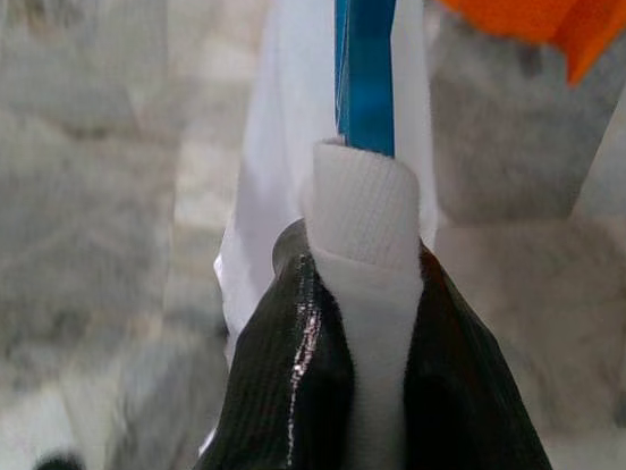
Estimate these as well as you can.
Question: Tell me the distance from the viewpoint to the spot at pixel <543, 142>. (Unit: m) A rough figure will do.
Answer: 0.80 meters.

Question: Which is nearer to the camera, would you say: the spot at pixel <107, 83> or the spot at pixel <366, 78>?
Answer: The spot at pixel <366, 78>.

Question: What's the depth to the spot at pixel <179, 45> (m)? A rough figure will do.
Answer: 0.82 meters.

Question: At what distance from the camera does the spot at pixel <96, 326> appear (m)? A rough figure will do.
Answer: 0.67 meters.

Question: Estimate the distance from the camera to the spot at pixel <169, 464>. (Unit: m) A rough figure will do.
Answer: 0.62 meters.

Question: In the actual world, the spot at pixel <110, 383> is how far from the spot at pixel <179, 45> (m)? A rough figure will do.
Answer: 0.58 meters.

